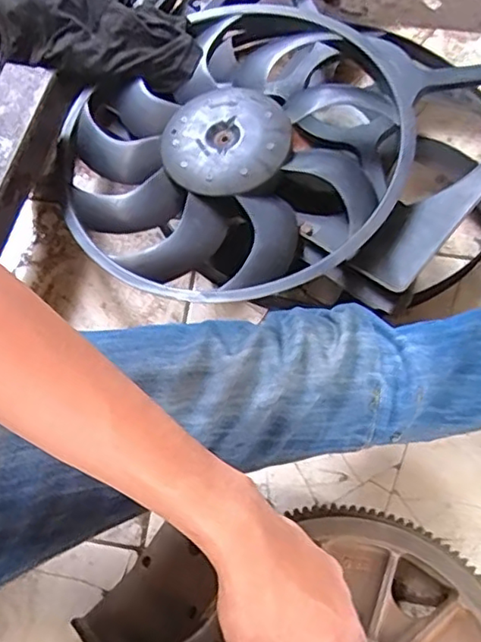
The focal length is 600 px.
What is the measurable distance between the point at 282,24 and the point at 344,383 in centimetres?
51.7

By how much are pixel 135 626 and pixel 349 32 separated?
2.245 ft

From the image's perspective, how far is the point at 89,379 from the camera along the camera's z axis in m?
0.318

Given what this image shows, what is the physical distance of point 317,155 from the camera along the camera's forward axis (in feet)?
2.321

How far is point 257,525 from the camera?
33.9 centimetres

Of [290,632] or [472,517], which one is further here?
[472,517]

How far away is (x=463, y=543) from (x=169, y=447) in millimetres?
426

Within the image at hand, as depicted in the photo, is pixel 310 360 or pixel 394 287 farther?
pixel 394 287

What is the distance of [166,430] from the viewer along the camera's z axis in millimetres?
336

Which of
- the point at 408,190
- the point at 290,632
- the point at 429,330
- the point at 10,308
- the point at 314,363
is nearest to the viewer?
the point at 10,308

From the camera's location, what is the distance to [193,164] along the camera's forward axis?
0.696m

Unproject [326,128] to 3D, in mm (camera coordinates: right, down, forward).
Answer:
(107, -245, 803)

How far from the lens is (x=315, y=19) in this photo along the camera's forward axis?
755 millimetres

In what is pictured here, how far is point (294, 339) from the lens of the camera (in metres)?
0.472

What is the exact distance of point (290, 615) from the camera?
12.95 inches

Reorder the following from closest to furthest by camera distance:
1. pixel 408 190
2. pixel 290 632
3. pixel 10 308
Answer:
pixel 10 308
pixel 290 632
pixel 408 190

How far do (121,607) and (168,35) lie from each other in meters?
0.661

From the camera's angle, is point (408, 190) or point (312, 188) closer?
point (312, 188)

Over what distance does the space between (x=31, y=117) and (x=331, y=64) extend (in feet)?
1.341

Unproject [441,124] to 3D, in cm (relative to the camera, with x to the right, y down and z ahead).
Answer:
(27.1, -26.7, 87.4)

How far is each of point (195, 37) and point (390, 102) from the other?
25.4 centimetres

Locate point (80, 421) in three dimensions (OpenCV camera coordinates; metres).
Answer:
(-0.088, 0.055, 0.317)

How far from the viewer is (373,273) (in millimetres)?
645
